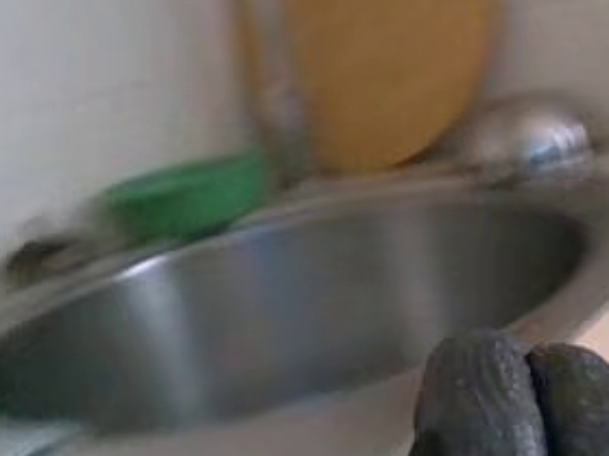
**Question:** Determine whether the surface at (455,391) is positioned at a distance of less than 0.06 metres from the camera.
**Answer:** No

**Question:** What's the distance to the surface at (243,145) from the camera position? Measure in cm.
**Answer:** Along the camera's viewing axis, the surface at (243,145) is 88.8 centimetres out.

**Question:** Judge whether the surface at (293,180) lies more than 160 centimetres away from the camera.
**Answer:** No

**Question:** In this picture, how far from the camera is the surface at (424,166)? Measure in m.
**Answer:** The z-distance from the camera to the surface at (424,166) is 0.767 metres.

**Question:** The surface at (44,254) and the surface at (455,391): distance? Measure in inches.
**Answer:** The Euclidean distance from the surface at (44,254) to the surface at (455,391) measures 24.9 inches.

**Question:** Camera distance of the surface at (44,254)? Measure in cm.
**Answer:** The surface at (44,254) lies at roughly 68.0 centimetres from the camera.

